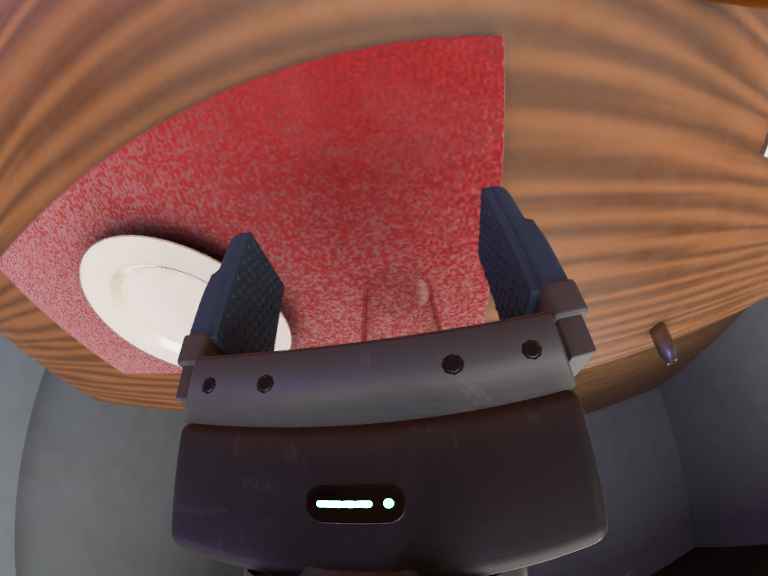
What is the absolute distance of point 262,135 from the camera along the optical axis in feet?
0.528

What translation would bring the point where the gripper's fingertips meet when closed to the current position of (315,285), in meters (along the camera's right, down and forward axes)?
(-0.056, 0.018, 0.143)

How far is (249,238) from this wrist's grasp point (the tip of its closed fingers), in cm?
5.1

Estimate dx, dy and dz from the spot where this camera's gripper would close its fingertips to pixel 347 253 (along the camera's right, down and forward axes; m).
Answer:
(-0.023, -0.008, 0.115)

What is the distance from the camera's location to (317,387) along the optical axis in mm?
64

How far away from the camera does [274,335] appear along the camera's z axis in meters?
0.129

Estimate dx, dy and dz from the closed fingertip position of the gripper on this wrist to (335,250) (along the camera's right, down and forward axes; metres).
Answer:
(-0.032, -0.010, 0.112)

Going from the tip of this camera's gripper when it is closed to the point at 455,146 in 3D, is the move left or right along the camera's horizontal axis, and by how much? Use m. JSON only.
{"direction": "right", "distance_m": 0.051}

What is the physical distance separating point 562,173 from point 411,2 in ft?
0.532

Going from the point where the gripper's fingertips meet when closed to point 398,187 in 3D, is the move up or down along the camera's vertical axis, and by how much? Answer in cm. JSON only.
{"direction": "up", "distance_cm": 4.7}

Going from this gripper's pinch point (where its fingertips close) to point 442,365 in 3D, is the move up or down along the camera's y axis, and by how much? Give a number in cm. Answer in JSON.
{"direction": "down", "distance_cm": 3.6}

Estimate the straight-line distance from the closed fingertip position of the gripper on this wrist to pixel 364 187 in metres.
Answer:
0.083

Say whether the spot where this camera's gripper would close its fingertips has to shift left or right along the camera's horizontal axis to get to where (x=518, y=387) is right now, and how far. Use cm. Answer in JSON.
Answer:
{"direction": "right", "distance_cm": 3.3}

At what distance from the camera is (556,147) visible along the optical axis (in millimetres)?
181

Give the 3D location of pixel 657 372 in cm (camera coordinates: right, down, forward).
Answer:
(481.5, 148.8, 377.1)

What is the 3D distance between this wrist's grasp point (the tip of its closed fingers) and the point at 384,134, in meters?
0.082

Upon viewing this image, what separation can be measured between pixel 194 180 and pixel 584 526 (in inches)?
9.82

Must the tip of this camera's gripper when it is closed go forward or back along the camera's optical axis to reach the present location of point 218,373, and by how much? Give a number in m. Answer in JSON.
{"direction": "back", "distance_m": 0.059}

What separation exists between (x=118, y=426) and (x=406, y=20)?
3.722 meters

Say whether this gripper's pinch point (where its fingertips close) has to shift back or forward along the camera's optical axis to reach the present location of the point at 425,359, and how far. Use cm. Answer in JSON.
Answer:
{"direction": "back", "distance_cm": 6.6}
